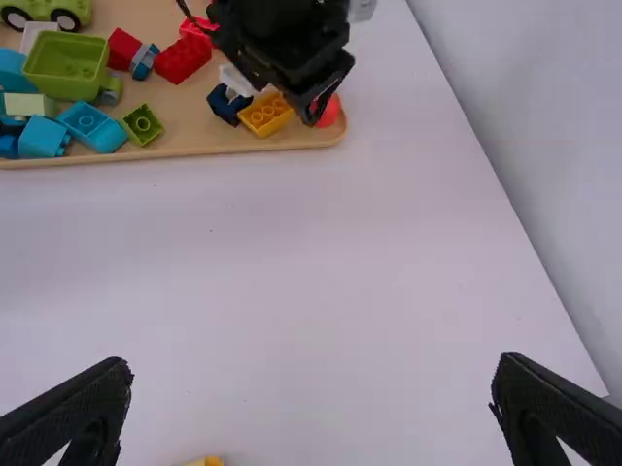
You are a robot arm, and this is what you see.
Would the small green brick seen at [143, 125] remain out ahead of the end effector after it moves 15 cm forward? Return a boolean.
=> True
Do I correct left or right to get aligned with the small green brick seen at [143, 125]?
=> The answer is left.
